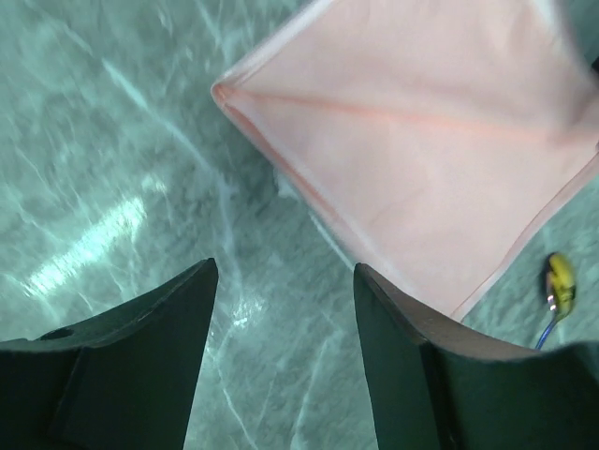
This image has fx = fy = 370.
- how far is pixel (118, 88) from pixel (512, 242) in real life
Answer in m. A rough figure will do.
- 0.31 metres
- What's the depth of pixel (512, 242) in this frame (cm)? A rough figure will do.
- 30 centimetres
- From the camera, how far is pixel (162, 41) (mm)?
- 209 millimetres
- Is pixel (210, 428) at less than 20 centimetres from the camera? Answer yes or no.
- No
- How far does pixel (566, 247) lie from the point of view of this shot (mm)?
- 320 millimetres
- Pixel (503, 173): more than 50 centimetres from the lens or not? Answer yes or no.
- No
